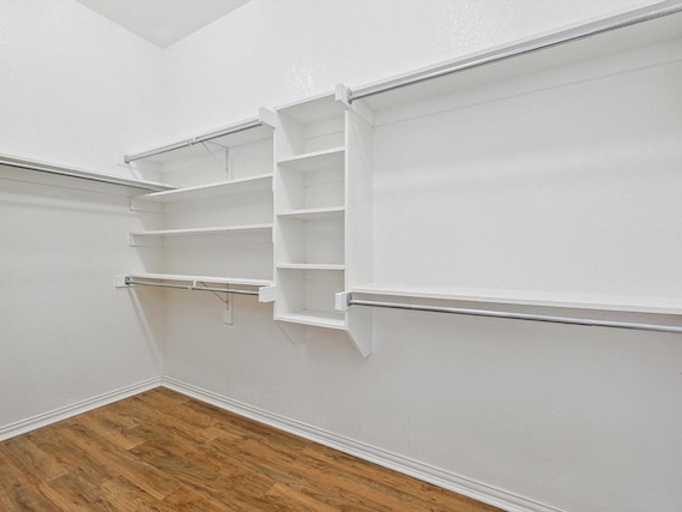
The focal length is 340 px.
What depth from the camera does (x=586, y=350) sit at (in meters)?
1.41

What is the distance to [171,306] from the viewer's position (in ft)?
9.36

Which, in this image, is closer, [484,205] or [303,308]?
[484,205]

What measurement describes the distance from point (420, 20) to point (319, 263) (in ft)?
4.53

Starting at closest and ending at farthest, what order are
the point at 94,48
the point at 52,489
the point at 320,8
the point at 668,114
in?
the point at 668,114 → the point at 52,489 → the point at 320,8 → the point at 94,48

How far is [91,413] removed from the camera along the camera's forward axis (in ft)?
7.79

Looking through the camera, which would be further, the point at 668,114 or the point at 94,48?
the point at 94,48

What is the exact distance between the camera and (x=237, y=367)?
96.0 inches

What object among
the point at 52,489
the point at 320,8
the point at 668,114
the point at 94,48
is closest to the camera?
the point at 668,114

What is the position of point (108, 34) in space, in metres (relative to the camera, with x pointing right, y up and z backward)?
(-1.78, 1.70, -2.59)

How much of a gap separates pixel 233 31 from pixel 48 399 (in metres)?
2.85

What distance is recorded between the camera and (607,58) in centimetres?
138

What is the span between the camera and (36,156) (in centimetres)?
221

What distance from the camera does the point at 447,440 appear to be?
1.69 metres

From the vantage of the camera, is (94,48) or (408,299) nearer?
(408,299)

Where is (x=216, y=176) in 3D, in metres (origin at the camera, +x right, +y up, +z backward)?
(-0.95, 0.60, -2.58)

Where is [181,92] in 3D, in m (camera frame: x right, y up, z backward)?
(-1.31, 1.34, -2.79)

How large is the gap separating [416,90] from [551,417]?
156 centimetres

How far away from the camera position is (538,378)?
4.91 feet

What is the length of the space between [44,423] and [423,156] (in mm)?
2880

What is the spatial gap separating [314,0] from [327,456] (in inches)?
105

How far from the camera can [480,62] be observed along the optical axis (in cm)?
134

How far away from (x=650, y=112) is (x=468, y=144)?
2.12 feet
